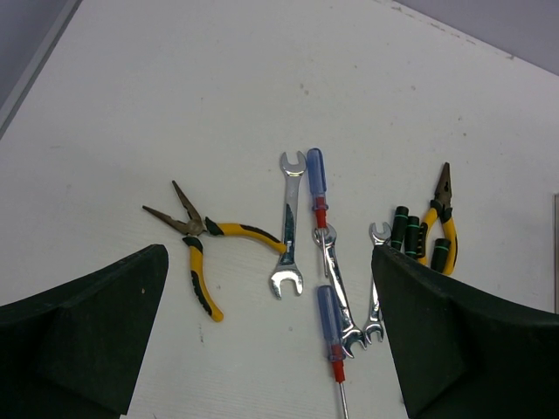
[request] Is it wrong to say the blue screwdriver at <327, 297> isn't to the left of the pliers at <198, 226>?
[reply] no
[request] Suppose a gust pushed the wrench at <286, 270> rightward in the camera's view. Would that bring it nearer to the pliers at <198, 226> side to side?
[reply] no
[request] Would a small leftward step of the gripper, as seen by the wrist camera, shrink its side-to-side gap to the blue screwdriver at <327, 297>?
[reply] no
